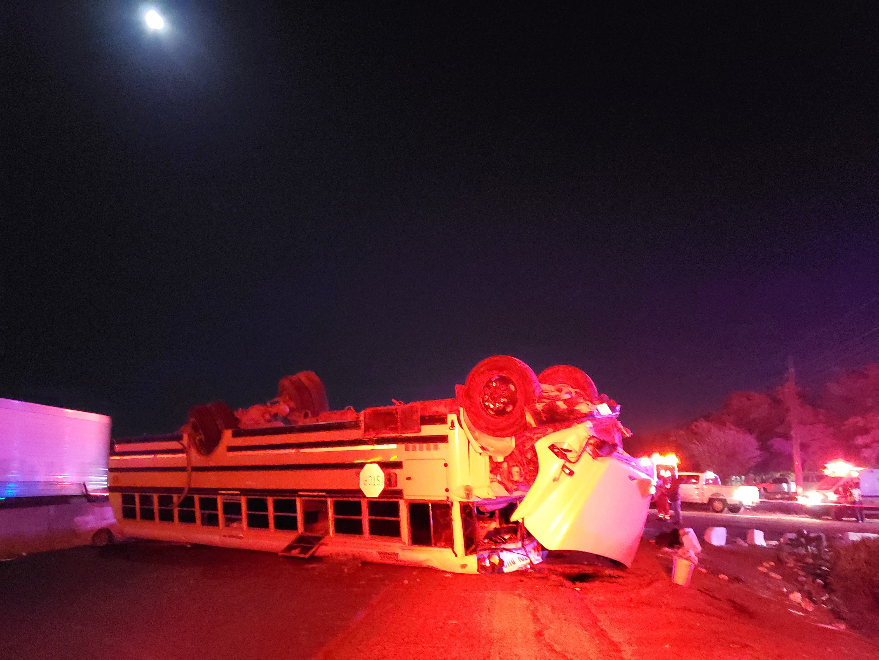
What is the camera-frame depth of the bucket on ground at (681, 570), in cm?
714.5
